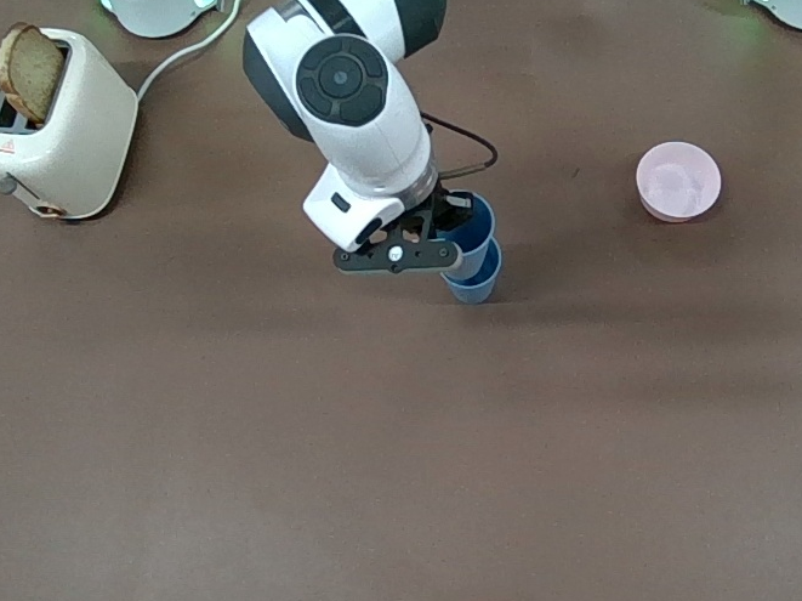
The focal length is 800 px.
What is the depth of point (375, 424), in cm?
107.4
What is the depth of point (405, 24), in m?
0.655
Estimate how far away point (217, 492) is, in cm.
104.7
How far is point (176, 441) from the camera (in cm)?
107.3
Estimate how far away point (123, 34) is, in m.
1.295
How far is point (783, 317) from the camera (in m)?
1.111
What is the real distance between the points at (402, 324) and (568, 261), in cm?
25.4
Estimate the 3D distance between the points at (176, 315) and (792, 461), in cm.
86.3
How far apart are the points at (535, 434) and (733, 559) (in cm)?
28.9
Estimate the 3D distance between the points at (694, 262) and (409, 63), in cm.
54.0
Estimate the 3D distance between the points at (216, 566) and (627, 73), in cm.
92.7
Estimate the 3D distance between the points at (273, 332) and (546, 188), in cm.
44.6
